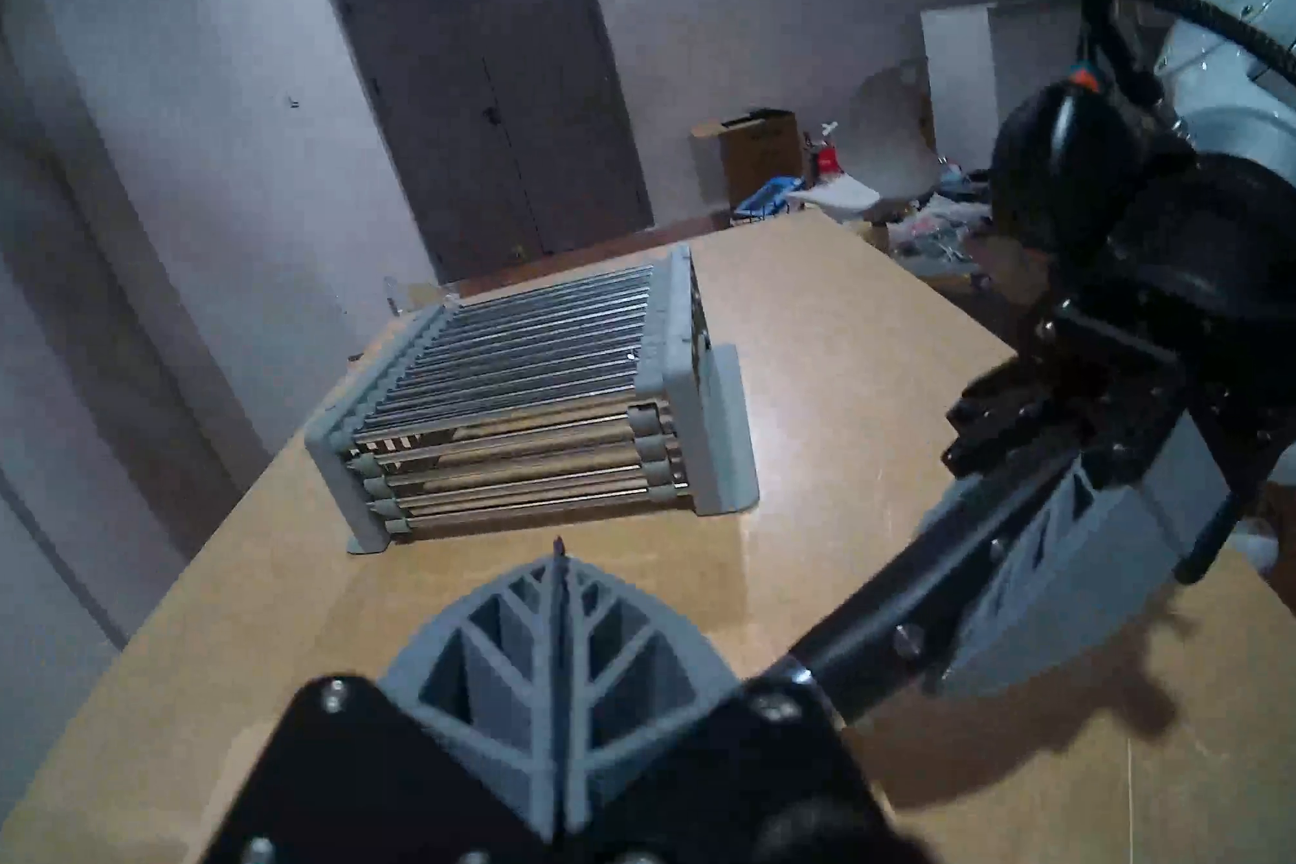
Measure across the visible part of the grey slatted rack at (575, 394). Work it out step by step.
Physical size ≈ 30.1 cm
Opposite edges: (305, 439), (739, 373)
Size in pixels = √((739 − 305)² + (439 − 373)²) = 439 px
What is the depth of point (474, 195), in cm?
415.7
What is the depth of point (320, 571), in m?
0.394
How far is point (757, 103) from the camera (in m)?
3.820
